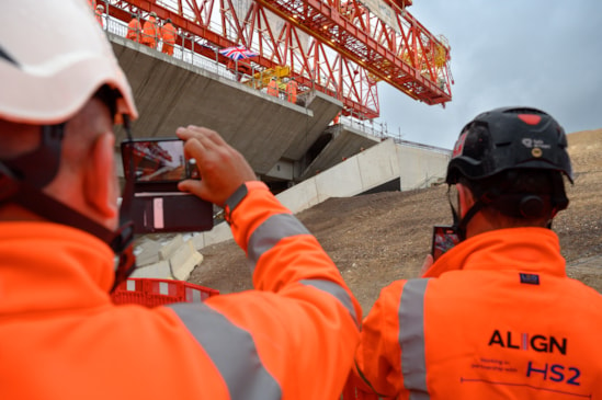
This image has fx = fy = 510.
The distance between the lens and pixel (147, 208) is 78.4 cm.
In camera coordinates, the black hard hat @ (509, 145) has a depth of 95.2 cm.
Measured from the camera, pixel (575, 298) is 86.0 cm away.
The difference in camera distance, pixel (503, 138) minus pixel (287, 242), is 25.9 cm.
Pixel (503, 138) and the black hard hat @ (509, 145) sit about 2.1 cm from each other.
